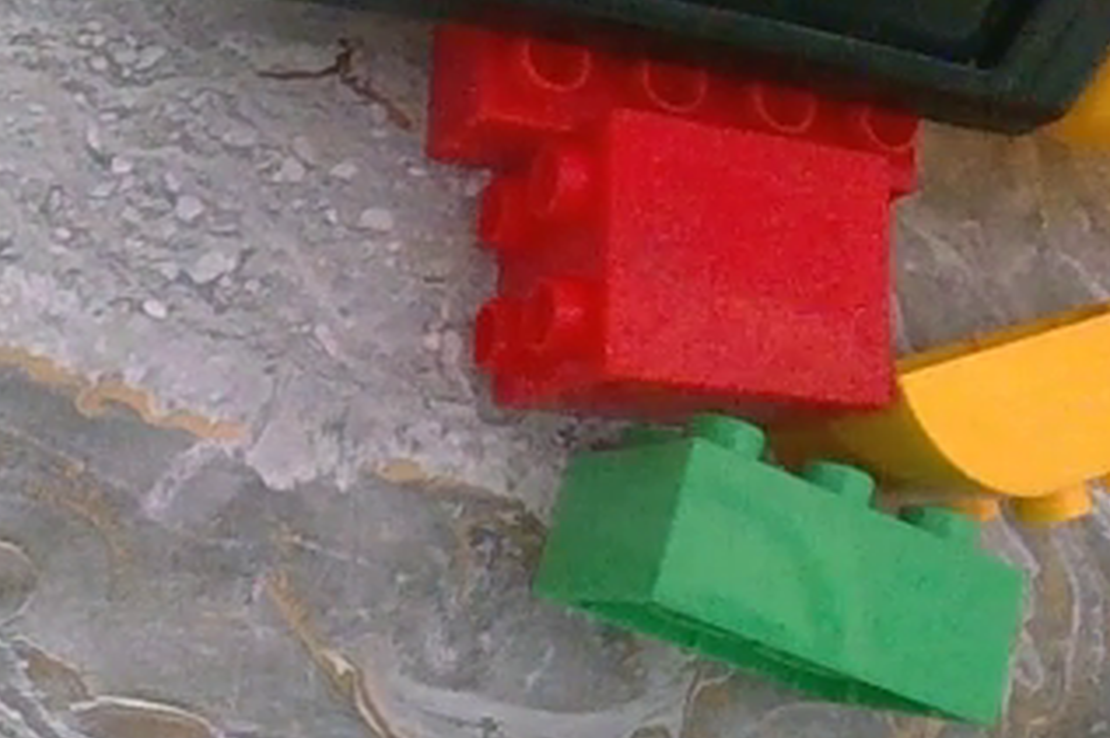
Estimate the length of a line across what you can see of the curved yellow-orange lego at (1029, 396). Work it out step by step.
True span ≈ 2.5 cm
Endpoints: (1012, 328), (1062, 518)
Apparent span = sqrt((1062 - 1012)^2 + (518 - 328)^2) = 196 px
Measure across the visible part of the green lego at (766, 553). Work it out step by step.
True span ≈ 5.7 cm
Endpoints: (561, 482), (1018, 640)
Apparent span = sqrt((1018 - 561)^2 + (640 - 482)^2) = 484 px
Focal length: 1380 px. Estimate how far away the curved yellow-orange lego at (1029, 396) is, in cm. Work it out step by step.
Depth = focal length * true span / apparent span = 1380 * 2.5 / 196 = 17.6 cm
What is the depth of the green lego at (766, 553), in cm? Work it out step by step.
Depth = focal length * true span / apparent span = 1380 * 5.7 / 484 = 16.3 cm
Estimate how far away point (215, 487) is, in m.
0.167
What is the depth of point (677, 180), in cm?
15.8
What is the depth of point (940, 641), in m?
0.159
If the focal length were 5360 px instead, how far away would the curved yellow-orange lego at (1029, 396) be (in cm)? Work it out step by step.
Depth = focal length * true span / apparent span = 5360 * 2.5 / 196 = 68.4 cm
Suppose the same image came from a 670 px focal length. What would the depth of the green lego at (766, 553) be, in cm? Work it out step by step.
Depth = focal length * true span / apparent span = 670 * 5.7 / 484 = 7.9 cm
